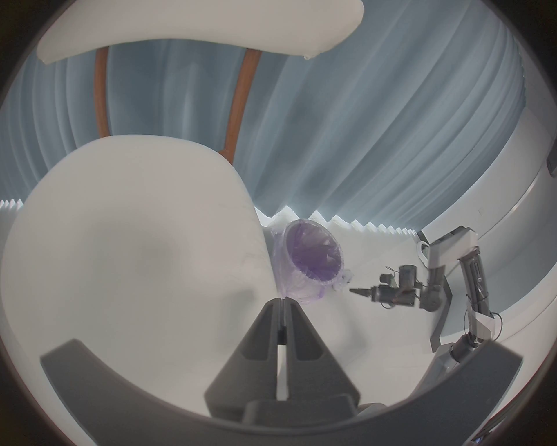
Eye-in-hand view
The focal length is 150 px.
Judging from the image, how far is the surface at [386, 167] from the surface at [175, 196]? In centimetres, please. Straight line: 86.1 cm.
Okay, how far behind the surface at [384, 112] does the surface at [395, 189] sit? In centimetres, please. My estimate is 40.3 cm.
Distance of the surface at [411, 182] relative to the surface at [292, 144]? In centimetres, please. About 86.9 cm.
